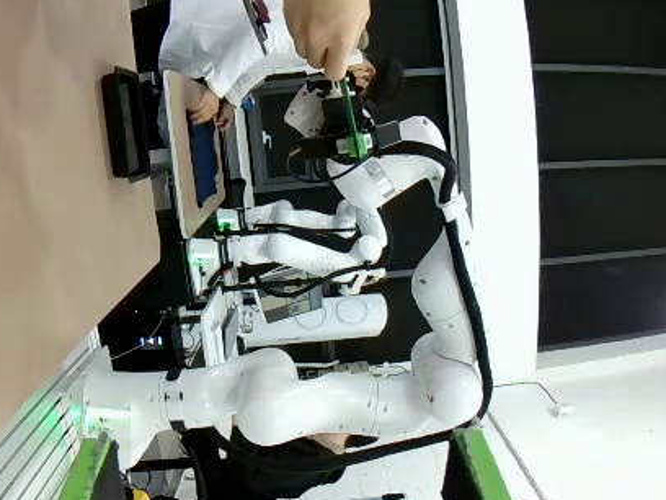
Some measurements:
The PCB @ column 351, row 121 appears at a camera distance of 77.6 cm.
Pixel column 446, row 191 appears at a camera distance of 90.3 cm.
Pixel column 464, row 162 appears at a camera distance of 497.2 cm.
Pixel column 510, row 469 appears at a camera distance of 401.5 cm.
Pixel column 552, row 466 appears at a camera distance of 400.7 cm.
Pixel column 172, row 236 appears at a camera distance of 200.1 cm.
